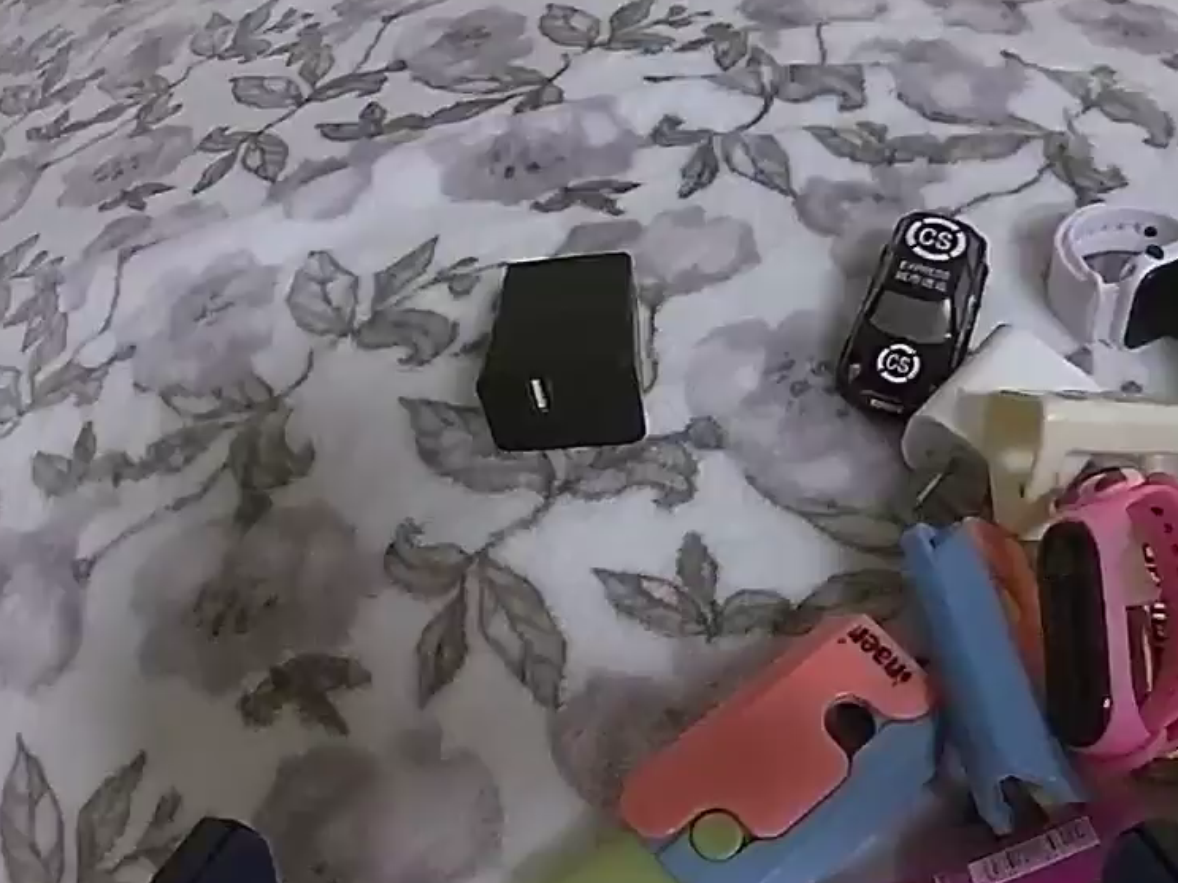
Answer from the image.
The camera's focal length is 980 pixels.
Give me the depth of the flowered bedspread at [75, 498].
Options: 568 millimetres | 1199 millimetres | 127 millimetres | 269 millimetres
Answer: 269 millimetres
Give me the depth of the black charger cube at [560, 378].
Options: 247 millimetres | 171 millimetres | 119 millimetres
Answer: 247 millimetres
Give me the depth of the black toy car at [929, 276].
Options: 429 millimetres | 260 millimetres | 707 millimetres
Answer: 260 millimetres
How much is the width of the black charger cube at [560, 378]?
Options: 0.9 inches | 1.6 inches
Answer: 1.6 inches
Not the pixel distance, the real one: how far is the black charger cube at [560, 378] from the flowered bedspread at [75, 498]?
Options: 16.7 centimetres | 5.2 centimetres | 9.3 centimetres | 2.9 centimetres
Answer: 16.7 centimetres
